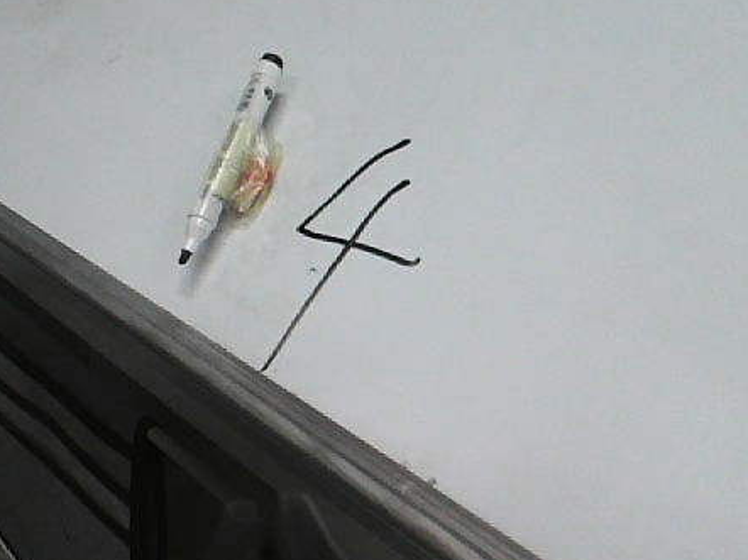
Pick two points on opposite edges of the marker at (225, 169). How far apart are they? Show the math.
Actual span ≈ 12.6 cm
Opposite edges: (185, 262), (277, 55)
Apparent span = √((277 − 185)² + (262 − 55)²) = 227 px
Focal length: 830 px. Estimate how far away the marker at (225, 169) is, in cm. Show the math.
Depth = focal length × actual span ÷ apparent span = 830 × 12.6 ÷ 227 = 46.1 cm
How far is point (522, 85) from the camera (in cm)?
37.9
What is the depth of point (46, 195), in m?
0.549
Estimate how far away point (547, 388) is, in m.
0.311
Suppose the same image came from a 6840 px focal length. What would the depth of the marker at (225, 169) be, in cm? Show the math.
Depth = focal length × actual span ÷ apparent span = 6840 × 12.6 ÷ 227 = 379.7 cm
